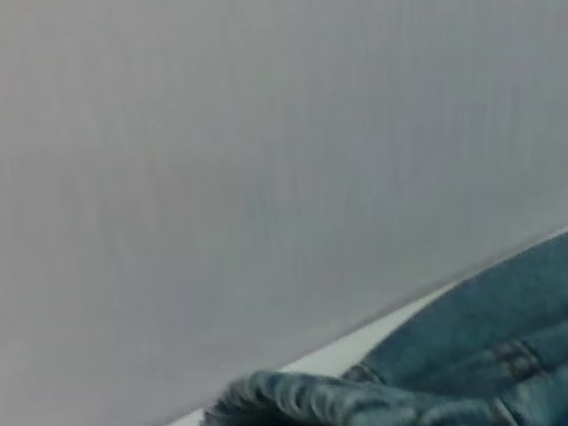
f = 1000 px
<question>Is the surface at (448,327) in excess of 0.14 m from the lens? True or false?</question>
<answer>true</answer>
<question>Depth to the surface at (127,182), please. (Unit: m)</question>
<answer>0.247 m</answer>
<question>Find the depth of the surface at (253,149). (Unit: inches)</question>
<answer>10.3 in</answer>
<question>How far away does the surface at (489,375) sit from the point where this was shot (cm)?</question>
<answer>28.9 cm</answer>
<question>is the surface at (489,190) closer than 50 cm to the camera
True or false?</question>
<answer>true</answer>
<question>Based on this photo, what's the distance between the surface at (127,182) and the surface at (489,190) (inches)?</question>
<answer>5.0 in</answer>
